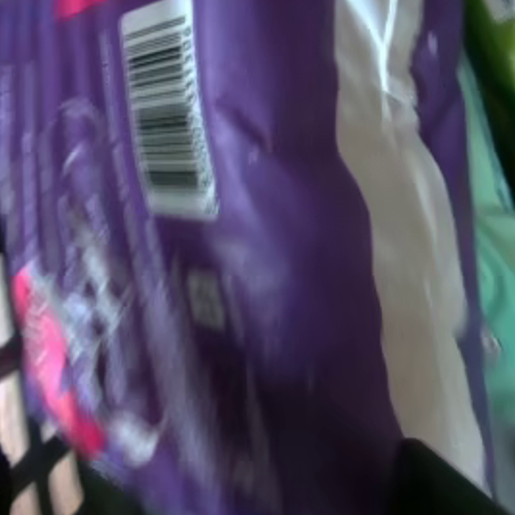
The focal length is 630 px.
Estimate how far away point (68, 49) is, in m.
0.114
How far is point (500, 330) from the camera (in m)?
0.130
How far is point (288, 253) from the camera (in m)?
0.090
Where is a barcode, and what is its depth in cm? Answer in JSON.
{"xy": [157, 27], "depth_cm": 9.5}
